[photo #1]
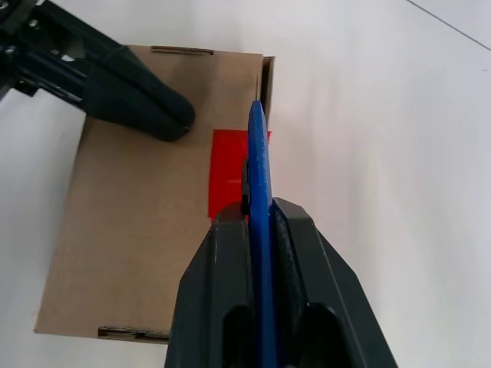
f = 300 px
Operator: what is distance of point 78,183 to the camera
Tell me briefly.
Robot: Approximately 138 mm.
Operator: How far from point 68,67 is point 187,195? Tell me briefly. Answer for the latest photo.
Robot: Approximately 71 mm.
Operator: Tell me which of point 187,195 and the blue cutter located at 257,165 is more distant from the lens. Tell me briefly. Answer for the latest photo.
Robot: I'd go with point 187,195.
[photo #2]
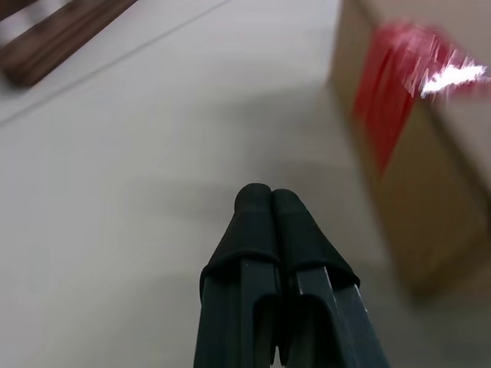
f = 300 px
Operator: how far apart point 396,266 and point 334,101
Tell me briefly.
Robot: My estimate is 111 mm.
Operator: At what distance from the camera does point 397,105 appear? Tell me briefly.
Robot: It's roughly 108 mm from the lens.
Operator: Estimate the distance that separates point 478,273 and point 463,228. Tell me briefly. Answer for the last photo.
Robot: My estimate is 24 mm.
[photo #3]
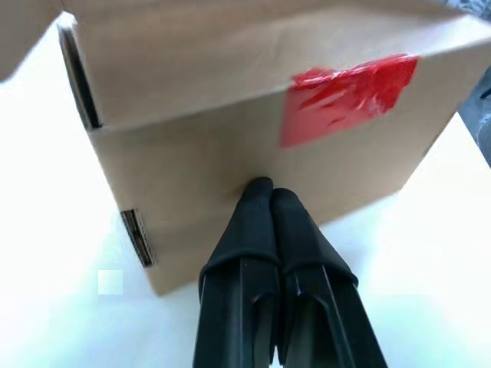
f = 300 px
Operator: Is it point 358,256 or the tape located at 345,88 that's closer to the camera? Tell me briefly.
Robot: The tape located at 345,88, I think.
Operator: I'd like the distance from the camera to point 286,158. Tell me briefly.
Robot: I'd say 93 mm.
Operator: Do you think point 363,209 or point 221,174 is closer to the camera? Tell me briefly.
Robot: Point 221,174.
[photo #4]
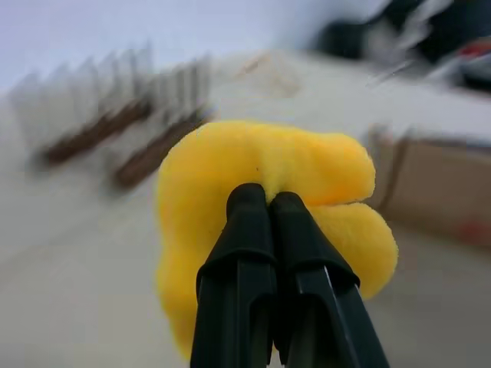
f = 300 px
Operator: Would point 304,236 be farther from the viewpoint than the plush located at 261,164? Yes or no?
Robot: no
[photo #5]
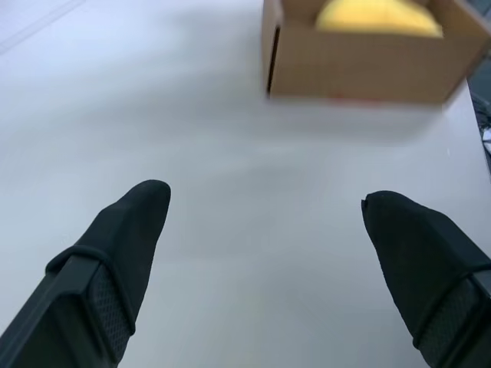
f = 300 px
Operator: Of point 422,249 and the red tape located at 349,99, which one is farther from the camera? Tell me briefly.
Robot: The red tape located at 349,99 is further away.
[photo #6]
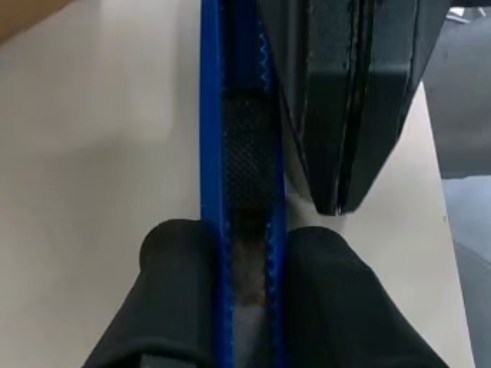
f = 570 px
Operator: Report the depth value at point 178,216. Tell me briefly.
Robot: 114 mm, roughly.
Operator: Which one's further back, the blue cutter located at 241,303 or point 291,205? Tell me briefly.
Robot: Point 291,205 sits farther back.
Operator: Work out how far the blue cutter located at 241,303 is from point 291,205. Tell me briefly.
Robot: Estimated: 32 mm.
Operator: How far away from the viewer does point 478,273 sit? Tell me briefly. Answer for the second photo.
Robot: Point 478,273 sits about 96 mm away.
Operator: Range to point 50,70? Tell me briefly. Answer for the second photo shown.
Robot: Maybe 219 mm.
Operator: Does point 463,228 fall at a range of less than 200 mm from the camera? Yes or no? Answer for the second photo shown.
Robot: yes
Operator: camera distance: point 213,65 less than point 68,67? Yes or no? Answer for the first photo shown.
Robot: no
